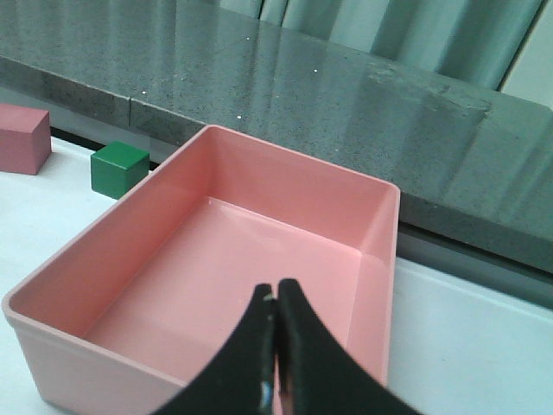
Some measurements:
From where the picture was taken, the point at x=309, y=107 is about 65 centimetres away.
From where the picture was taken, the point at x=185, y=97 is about 57 centimetres away.
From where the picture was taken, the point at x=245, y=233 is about 50 centimetres away.
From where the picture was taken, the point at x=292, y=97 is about 67 centimetres away.
